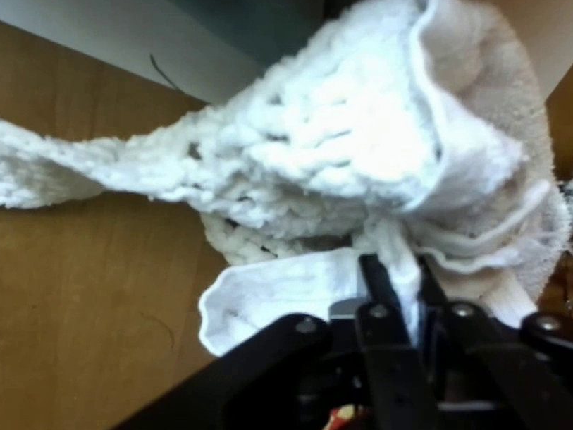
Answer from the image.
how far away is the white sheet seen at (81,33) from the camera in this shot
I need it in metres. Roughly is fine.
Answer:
roughly 0.14 m
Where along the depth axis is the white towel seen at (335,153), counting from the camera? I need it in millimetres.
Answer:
roughly 108 mm
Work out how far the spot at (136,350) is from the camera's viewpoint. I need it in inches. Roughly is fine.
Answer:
roughly 9 in
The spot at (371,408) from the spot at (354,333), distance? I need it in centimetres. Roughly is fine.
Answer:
roughly 4 cm
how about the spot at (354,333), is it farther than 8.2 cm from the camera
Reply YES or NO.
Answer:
YES
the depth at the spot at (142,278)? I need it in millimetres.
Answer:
roughly 198 mm
